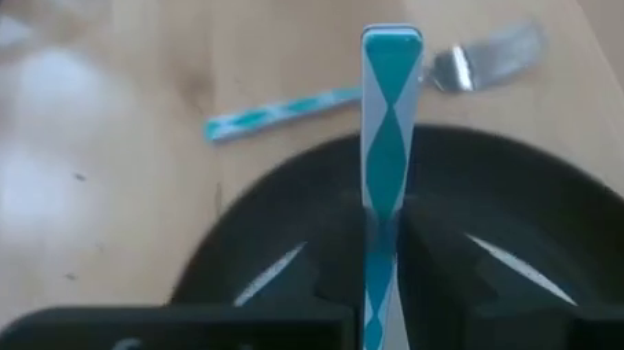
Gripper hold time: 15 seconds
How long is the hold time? The hold time is 15 seconds.
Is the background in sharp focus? No, the background is rather blurry.
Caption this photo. A gripper holds a utensil with a teal and white diamond-patterned handle over a round black dish, with a fork lying behind it.
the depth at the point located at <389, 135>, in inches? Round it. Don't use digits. three inches
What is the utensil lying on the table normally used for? Picking up and eating food
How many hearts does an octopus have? Three hearts
